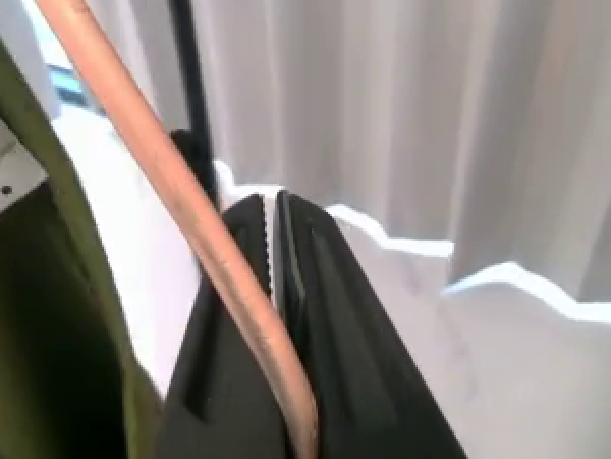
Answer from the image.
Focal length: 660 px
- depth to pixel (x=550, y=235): 135.7 cm
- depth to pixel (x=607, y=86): 109.5 cm
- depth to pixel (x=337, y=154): 151.7 cm
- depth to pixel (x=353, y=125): 143.5 cm
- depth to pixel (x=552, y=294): 143.4 cm
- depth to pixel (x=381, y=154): 142.7 cm
